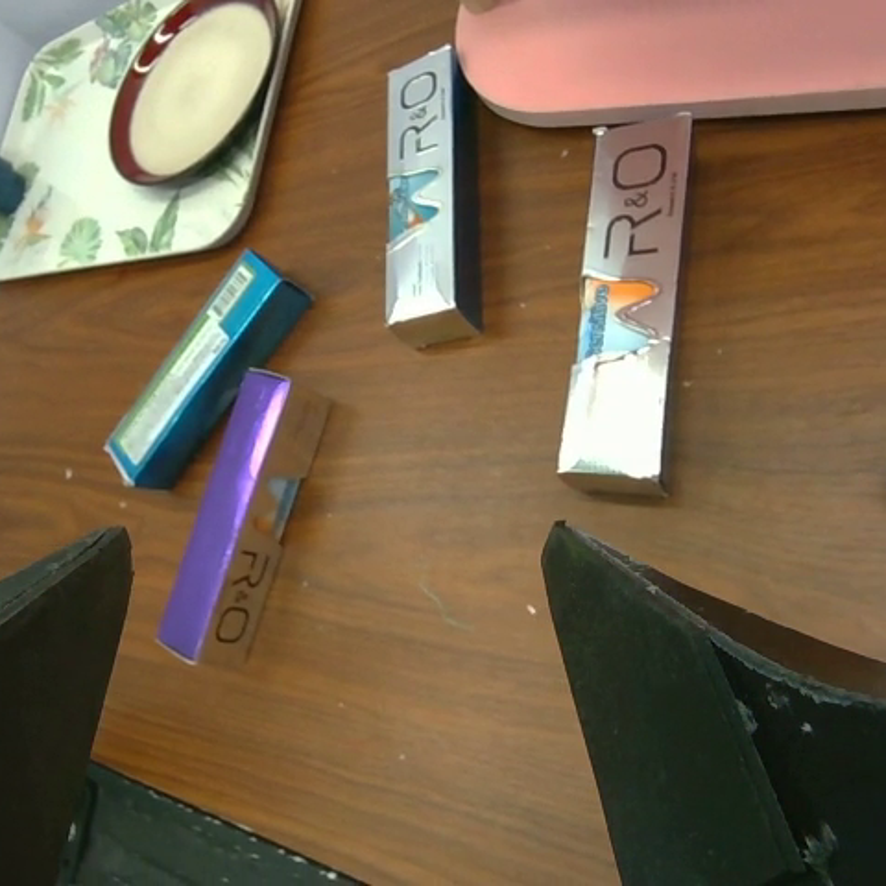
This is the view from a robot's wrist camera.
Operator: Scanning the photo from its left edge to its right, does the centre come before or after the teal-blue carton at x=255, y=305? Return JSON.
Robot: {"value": "after"}
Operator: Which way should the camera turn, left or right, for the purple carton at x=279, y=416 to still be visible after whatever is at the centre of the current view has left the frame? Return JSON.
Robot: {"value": "left"}
